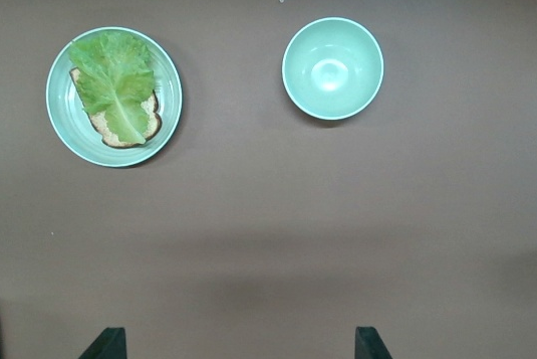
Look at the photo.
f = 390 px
Question: Please tell me how long the lettuce leaf is.
Answer: 0.162 m

Question: Hey, how wide's the pale green bowl near (333, 60)?
Answer: 0.137 m

Question: Determine whether the lettuce leaf is narrower than 0.07 m. Write 1 for yes and 0 for no.
Answer: 0

Question: What's the straight distance from the lettuce leaf near (116, 80) over to the pale green bowl near (333, 60)?
Answer: 0.309 m

Question: What's the z-distance of the pale green bowl near (333, 60) from the camera?
Answer: 0.557 m

